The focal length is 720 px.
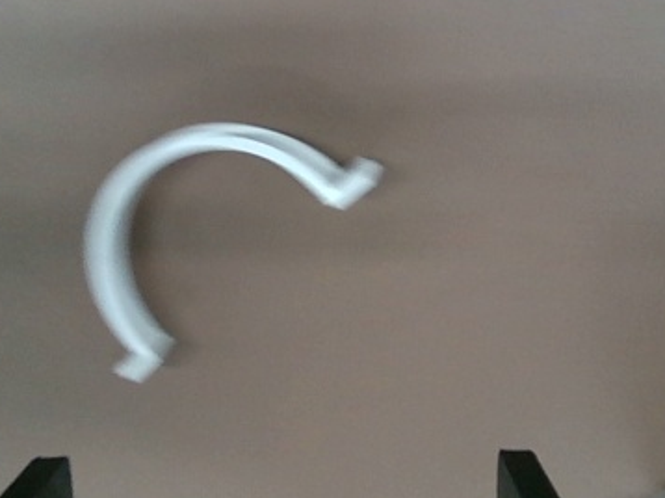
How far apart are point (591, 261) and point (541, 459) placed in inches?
5.34

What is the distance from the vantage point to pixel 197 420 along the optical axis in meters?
0.480

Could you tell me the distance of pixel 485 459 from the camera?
0.459m

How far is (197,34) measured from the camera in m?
0.380

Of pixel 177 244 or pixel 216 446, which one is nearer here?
pixel 177 244

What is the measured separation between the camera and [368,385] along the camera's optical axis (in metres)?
0.450

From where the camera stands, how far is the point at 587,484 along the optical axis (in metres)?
0.455

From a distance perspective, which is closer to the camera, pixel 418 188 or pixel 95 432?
pixel 418 188

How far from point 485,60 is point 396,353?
0.593 ft

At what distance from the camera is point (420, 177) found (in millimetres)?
394

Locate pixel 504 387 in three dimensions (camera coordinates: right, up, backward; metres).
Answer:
(0.103, -0.082, -0.437)

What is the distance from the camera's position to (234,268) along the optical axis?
1.418 ft

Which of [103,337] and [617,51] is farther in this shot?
[103,337]

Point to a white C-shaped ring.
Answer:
(112, 233)

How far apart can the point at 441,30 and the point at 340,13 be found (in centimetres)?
5.2

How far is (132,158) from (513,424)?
0.278 metres

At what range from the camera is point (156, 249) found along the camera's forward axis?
1.427 feet

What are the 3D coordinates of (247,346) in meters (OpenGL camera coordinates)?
(-0.052, -0.060, -0.452)
